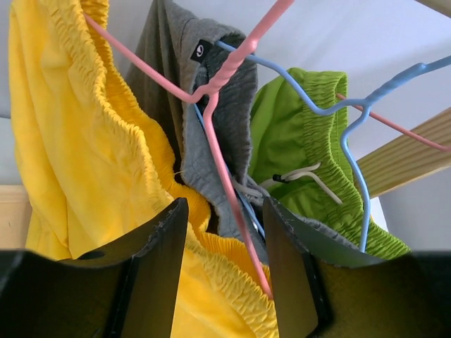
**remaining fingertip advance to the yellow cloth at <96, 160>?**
~108 mm

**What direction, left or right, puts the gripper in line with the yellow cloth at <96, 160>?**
left

